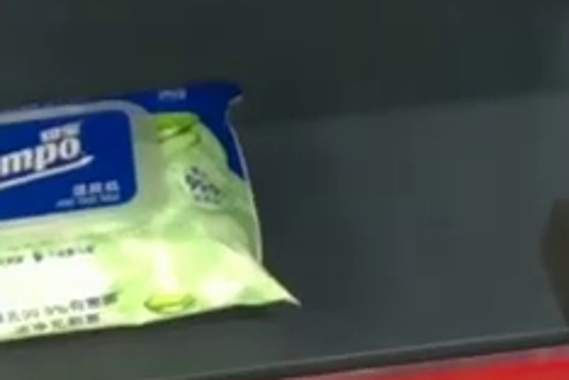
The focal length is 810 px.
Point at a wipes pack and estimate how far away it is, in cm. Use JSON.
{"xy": [52, 208], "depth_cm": 31.5}
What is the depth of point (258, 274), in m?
0.309
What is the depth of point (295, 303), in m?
0.340
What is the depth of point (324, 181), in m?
0.381
